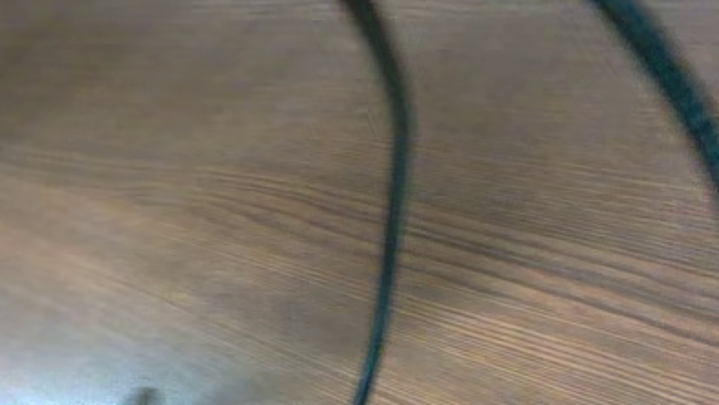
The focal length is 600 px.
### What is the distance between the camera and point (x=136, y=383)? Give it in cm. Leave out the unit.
38.4

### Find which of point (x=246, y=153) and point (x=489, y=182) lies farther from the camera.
point (x=246, y=153)

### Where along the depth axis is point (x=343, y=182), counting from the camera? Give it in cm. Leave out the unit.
38.0

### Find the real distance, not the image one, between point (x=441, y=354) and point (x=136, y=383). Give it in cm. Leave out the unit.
21.2

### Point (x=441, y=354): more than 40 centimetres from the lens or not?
no

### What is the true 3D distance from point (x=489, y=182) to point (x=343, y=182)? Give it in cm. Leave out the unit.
9.3

